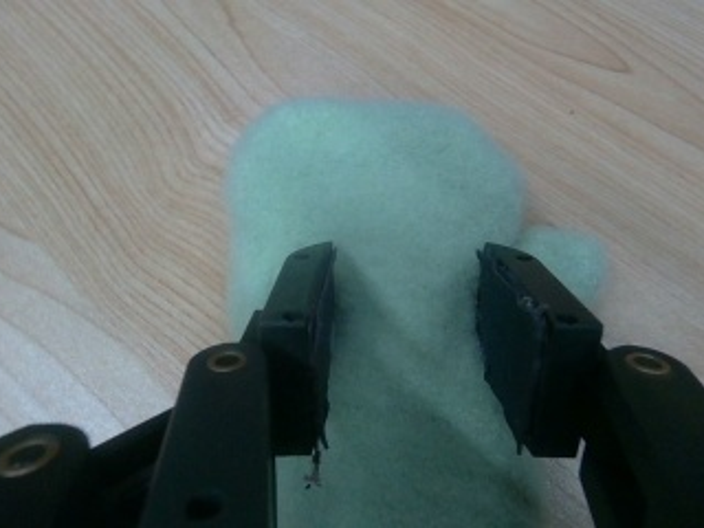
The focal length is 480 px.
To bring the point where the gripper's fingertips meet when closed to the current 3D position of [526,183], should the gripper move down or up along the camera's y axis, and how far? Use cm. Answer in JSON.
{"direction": "up", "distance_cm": 3.0}

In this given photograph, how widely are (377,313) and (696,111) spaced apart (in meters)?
0.113

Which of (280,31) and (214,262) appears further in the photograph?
(280,31)

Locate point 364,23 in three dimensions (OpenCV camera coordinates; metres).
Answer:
(0.004, -0.076, 0.151)

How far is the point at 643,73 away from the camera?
13.9 centimetres

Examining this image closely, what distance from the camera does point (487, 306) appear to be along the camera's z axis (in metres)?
0.090

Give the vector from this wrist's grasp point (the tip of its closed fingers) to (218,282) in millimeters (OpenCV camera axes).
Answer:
(-44, -4, 8)

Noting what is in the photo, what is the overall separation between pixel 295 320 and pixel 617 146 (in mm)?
109

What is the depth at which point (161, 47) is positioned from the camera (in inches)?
5.94

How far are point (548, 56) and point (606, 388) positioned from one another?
0.114 m

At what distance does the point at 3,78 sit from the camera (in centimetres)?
14.9

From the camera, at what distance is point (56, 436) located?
0.190ft

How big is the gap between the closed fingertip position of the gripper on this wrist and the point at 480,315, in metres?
0.024

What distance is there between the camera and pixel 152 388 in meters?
0.112

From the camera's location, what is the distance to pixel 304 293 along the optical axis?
7.6 cm

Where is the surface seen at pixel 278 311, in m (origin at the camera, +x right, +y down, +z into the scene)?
(-0.011, 0.007, 0.072)

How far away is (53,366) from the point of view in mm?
115

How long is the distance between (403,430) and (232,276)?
0.058 m

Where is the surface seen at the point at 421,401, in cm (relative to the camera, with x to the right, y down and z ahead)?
(1.3, 2.6, 8.9)

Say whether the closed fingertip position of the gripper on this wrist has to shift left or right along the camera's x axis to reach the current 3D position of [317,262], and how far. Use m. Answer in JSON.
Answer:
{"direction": "left", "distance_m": 0.017}

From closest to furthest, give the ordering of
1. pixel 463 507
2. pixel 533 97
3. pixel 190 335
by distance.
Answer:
pixel 463 507 < pixel 190 335 < pixel 533 97

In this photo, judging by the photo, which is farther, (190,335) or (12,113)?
(12,113)

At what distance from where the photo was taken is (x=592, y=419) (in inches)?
2.66

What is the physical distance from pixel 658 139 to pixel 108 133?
15.6 centimetres

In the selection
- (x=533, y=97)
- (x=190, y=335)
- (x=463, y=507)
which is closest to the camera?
(x=463, y=507)

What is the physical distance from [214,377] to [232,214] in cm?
7.3

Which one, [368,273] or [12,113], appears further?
[12,113]
